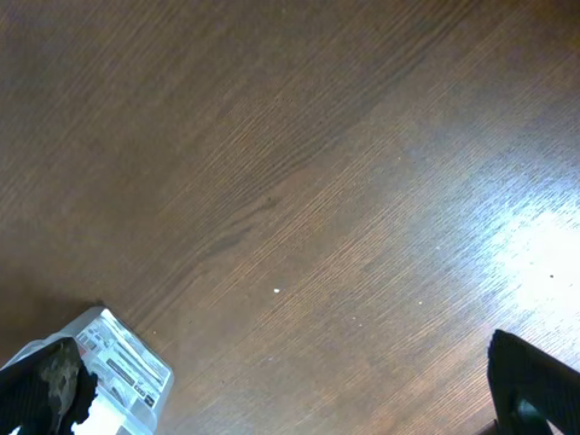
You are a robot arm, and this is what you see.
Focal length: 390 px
Q: I'm trying to aim at the white printed scrap near (122,370) — tell me the sideways and up/down shift.
[A] right 133 millimetres and down 199 millimetres
[B] left 133 millimetres and down 199 millimetres
[C] left 133 millimetres and up 199 millimetres
[D] right 133 millimetres and up 199 millimetres
A: [B] left 133 millimetres and down 199 millimetres
Q: the depth at the white printed scrap near (122,370)?
[A] 349 millimetres
[B] 75 millimetres
[C] 162 millimetres
[D] 755 millimetres
A: [A] 349 millimetres
